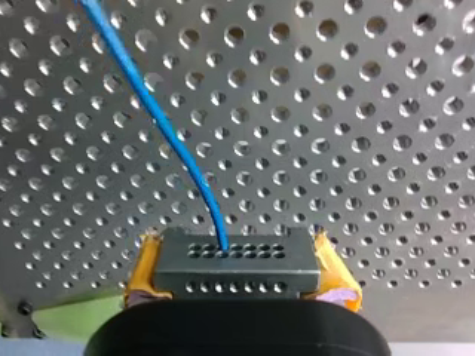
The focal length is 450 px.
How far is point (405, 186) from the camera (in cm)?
24.4
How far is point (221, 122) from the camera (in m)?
0.226
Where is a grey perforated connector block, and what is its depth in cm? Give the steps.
Location: (266, 269)
Opposite edges: (156, 264), (316, 264)
Size in pixels = 316 - 156 = 160 px
Actual size ~ 4.0 cm
Depth = focal length * actual size / size in pixels = 450 * 4.0 / 160 = 11.2 cm
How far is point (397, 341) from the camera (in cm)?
33.7
